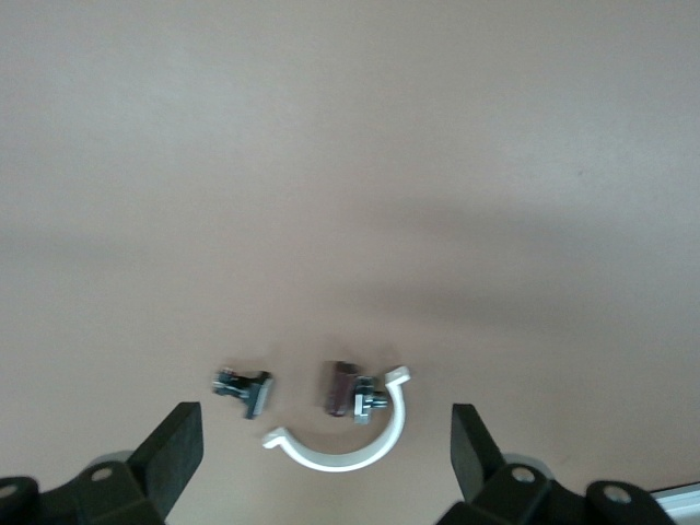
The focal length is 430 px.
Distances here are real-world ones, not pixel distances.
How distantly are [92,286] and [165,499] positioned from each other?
435 mm

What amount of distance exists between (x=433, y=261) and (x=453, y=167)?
109mm

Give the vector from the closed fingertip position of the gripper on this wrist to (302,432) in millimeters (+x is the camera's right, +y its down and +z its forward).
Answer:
(-55, 151, 381)

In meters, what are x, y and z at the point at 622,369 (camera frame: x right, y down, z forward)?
(0.349, 0.132, 0.544)

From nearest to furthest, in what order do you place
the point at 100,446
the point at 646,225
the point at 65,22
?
1. the point at 65,22
2. the point at 646,225
3. the point at 100,446

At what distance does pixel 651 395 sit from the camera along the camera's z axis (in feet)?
1.823

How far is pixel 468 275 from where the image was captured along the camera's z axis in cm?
50.3

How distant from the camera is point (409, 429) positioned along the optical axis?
0.551 metres

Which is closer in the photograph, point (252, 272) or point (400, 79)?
point (400, 79)

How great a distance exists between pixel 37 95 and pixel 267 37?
0.800 ft

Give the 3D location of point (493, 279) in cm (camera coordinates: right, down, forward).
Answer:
(16.8, 1.5, 50.5)

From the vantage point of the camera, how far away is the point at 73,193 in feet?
1.503

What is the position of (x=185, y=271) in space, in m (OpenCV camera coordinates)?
(-0.193, 0.005, 0.486)

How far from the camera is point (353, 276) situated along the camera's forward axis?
0.496 meters

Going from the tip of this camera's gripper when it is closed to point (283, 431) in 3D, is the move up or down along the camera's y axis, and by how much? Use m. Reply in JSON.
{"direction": "down", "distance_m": 0.146}

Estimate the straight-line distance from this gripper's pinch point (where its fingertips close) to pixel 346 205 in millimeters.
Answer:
338

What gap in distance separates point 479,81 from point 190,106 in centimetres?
30.7

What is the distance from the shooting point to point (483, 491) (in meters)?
0.102

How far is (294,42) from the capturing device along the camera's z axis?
0.431 metres

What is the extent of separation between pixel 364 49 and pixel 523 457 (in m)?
0.543

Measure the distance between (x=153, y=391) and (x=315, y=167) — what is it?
1.106ft

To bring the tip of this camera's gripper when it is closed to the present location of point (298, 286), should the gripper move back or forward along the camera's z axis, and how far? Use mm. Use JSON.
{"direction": "forward", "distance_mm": 332}

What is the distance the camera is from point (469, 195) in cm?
48.0

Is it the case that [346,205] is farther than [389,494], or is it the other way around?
[389,494]

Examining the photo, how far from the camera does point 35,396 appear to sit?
51.4cm

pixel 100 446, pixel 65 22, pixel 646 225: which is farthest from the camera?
pixel 100 446

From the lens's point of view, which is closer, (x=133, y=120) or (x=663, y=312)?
(x=133, y=120)
